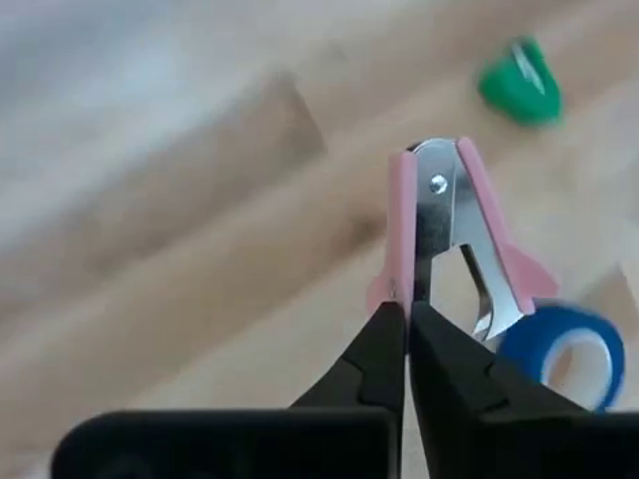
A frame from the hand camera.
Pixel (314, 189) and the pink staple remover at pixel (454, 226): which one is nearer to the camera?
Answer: pink staple remover at pixel (454, 226)
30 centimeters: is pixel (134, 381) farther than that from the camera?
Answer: No
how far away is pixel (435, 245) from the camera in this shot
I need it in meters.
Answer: 0.107
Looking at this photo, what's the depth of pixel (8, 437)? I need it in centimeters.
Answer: 17.0
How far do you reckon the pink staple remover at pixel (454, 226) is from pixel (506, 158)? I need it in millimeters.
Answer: 120
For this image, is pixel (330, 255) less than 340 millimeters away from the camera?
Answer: Yes
